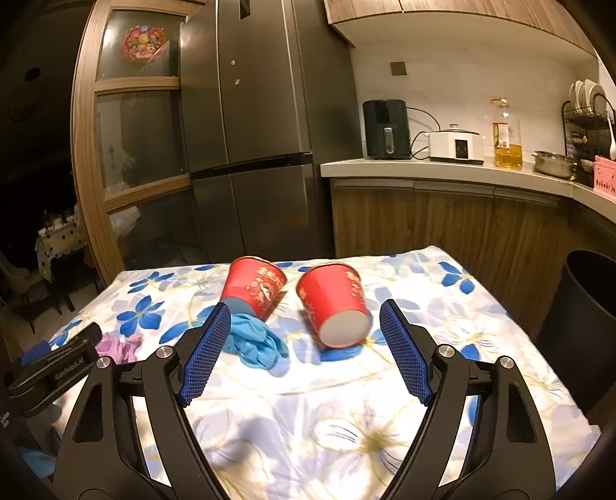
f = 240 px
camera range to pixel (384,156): 0.955 metres
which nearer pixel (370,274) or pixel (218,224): pixel (370,274)
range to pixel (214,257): 1.208 metres
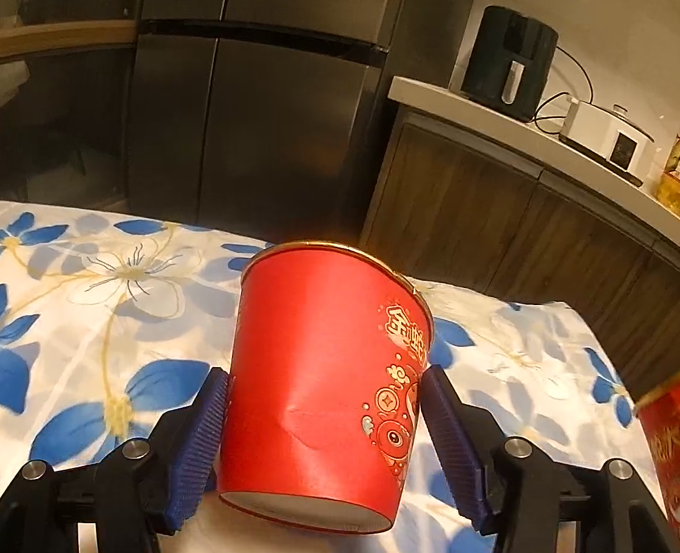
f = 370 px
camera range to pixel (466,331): 0.305 metres
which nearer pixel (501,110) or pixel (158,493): pixel (158,493)
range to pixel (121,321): 0.201 metres
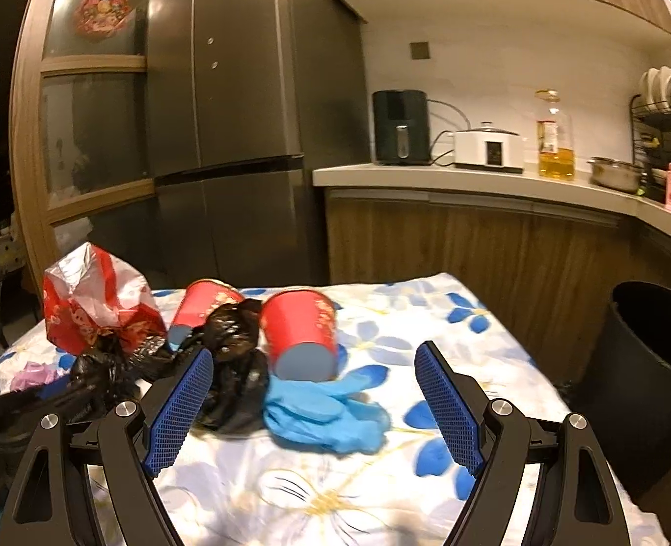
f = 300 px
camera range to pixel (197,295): 0.297 metres
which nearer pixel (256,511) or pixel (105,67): pixel (256,511)
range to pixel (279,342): 0.233 metres
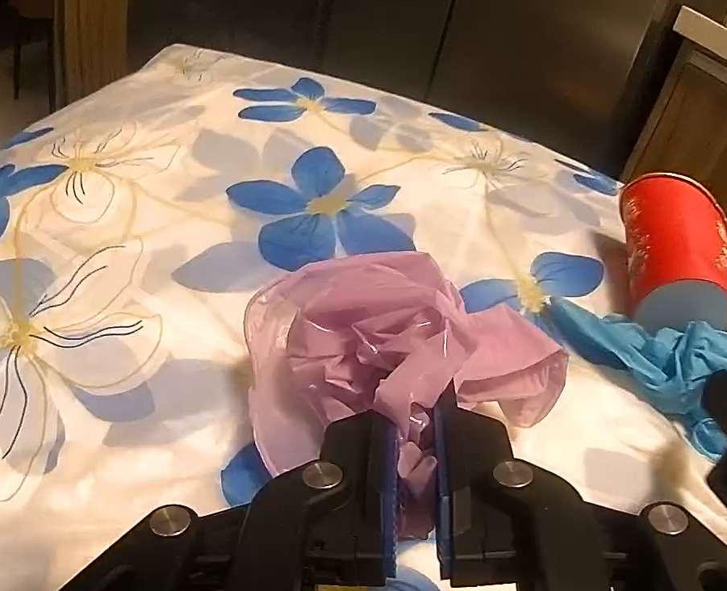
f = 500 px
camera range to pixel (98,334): 0.162 metres
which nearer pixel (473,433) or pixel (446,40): pixel (473,433)
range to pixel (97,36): 0.747 metres
